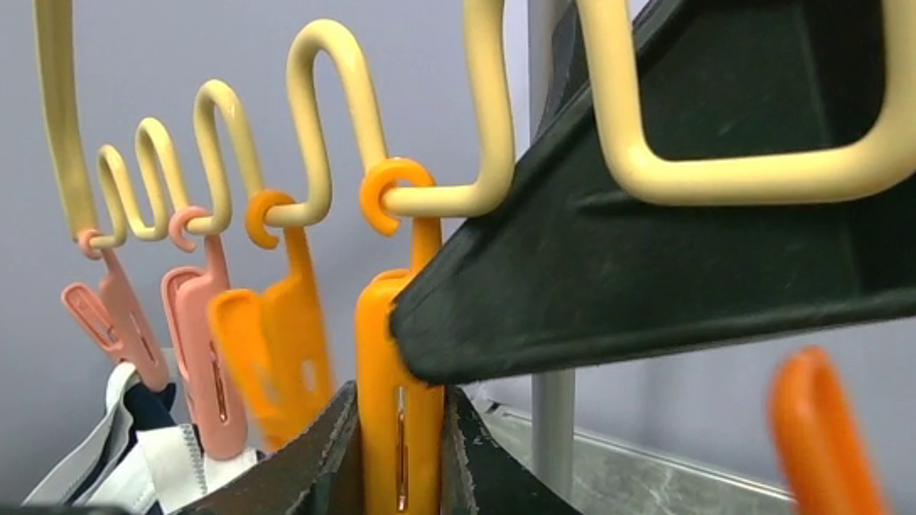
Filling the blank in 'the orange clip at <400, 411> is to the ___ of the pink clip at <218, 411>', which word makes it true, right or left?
right
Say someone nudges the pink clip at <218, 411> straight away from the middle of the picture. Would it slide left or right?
left
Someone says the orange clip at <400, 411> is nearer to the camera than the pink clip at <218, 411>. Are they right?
yes
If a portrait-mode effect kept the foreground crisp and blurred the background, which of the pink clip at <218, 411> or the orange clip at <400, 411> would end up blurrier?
the pink clip
